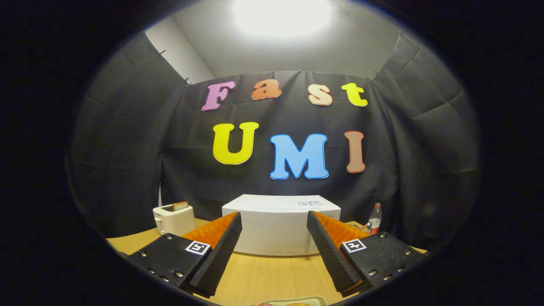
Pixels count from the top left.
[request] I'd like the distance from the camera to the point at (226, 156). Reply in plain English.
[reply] From the lens, the point at (226, 156) is about 81 centimetres away.
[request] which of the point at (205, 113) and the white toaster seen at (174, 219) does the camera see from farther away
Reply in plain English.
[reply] For the point at (205, 113) versus the white toaster seen at (174, 219), the deeper object is the point at (205, 113).
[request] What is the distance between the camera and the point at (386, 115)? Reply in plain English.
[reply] The camera is separated from the point at (386, 115) by 77 centimetres.
